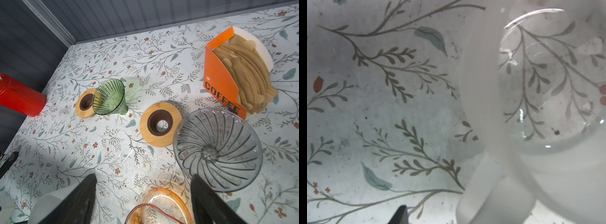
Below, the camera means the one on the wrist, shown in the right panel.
the frosted white jug near (x=599, y=109) sideways correction (metres): 0.093 to the right
the frosted white jug near (x=599, y=109) vertical misalignment, end effector frame (metres): 0.028 up
